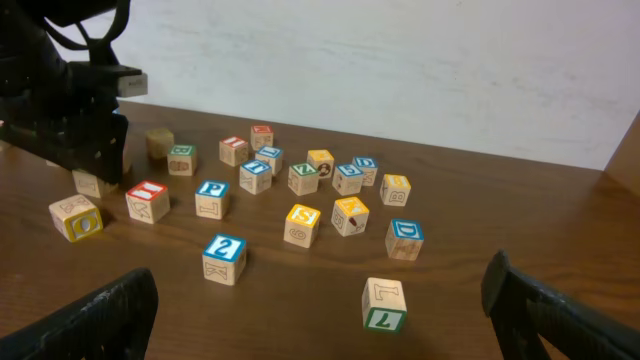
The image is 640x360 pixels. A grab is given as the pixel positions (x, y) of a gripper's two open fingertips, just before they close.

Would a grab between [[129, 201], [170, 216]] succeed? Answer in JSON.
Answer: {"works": true}

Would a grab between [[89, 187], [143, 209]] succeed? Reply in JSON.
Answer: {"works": false, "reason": "finger_hits_object"}

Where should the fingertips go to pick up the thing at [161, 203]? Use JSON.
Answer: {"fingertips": [[119, 204], [181, 211]]}

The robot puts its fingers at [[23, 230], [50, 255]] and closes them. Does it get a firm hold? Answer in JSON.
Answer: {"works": false, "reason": "misses"}

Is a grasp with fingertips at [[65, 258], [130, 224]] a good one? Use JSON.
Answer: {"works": false, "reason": "misses"}

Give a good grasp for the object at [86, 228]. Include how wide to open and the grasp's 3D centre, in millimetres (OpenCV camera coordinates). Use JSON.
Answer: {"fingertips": [[43, 255], [104, 202]], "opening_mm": 81, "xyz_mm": [-235, 46, 315]}

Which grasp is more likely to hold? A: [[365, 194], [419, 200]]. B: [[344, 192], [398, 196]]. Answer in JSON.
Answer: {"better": "A", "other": "finger_hits_object"}

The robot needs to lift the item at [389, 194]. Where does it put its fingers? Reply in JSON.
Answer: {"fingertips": [[372, 194], [412, 199]]}

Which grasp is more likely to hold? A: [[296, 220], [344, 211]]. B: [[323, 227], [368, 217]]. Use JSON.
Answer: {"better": "B", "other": "finger_hits_object"}

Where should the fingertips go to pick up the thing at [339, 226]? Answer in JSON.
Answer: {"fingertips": [[329, 206], [367, 241]]}

